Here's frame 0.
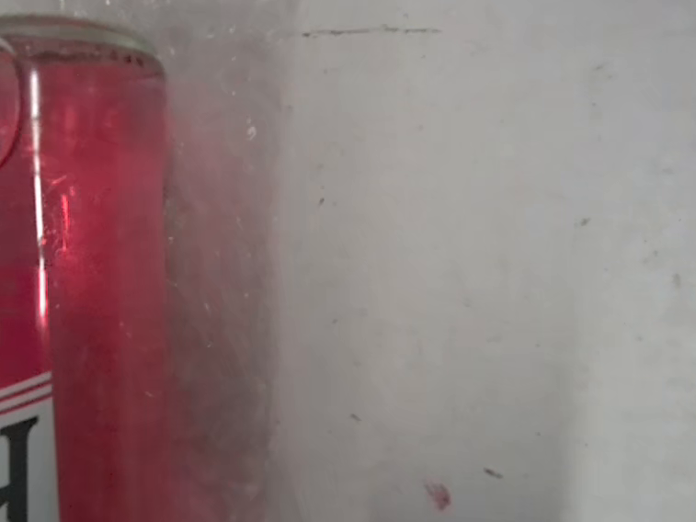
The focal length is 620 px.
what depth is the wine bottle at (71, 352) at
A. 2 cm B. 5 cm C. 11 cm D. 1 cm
C. 11 cm
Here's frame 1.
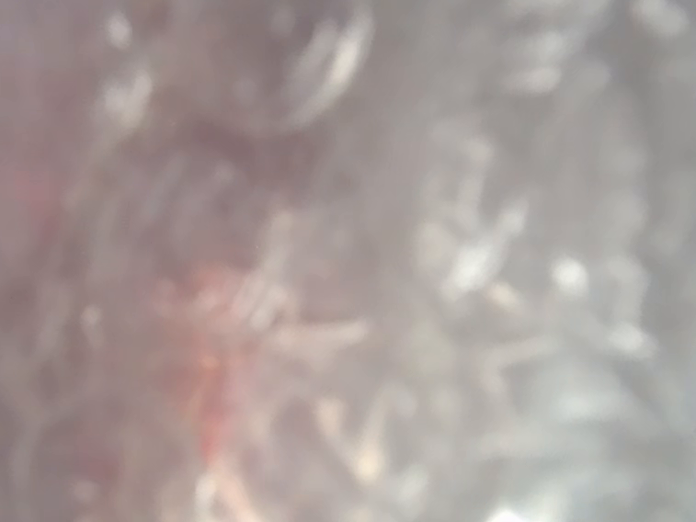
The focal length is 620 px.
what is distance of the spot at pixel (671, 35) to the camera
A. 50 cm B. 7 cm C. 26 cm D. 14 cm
D. 14 cm
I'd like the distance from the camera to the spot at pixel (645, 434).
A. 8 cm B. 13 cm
B. 13 cm
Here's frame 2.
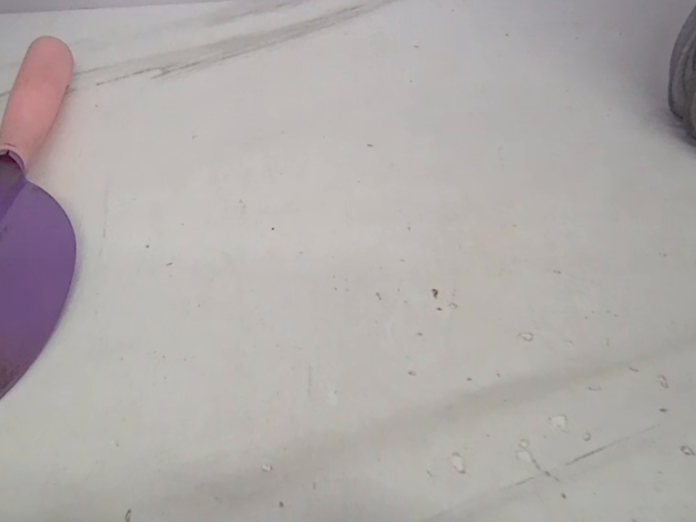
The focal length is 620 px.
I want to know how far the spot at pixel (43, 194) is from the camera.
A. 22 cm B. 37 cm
A. 22 cm
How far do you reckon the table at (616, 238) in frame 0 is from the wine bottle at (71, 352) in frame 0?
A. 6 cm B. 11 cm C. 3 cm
B. 11 cm
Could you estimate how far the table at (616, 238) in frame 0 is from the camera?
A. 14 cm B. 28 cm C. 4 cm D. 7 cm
A. 14 cm
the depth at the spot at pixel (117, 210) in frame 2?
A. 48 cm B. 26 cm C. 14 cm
B. 26 cm
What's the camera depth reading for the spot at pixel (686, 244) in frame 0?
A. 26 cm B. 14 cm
B. 14 cm
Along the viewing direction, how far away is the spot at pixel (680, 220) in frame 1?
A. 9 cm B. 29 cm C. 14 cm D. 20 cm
C. 14 cm
